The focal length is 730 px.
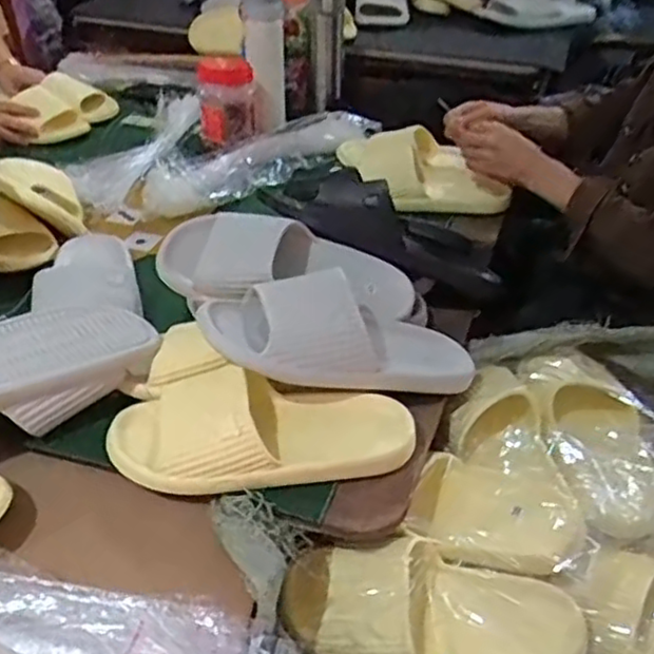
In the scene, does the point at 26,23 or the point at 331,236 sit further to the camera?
the point at 26,23

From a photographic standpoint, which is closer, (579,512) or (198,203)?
(579,512)

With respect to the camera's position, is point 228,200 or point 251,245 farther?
point 228,200

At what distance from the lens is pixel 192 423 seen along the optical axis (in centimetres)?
63.9

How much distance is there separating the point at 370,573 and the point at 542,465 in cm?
20.1

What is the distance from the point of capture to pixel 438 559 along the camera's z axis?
0.65 meters

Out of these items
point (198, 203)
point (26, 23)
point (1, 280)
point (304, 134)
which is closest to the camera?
point (1, 280)

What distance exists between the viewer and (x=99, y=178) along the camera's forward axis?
1.11 m

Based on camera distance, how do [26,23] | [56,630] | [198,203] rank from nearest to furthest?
1. [56,630]
2. [198,203]
3. [26,23]

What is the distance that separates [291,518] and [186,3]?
1364mm

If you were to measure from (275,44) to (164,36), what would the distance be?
0.37m

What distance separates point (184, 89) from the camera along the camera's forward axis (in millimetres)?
1475

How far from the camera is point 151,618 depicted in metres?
0.52

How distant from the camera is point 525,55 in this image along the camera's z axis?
125.0 cm

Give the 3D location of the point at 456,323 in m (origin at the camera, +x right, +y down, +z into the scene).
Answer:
(0.153, -0.004, 0.869)

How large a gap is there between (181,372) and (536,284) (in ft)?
1.87

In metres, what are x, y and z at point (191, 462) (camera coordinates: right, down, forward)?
(-0.114, 0.114, 0.619)

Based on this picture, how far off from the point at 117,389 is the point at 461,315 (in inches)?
15.61

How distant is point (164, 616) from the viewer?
528 mm

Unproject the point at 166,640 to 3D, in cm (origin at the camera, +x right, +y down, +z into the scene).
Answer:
(-11.3, 22.1, 51.4)

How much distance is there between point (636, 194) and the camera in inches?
39.89

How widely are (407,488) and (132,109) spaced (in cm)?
103.1

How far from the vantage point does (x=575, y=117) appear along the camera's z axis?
116.0 cm
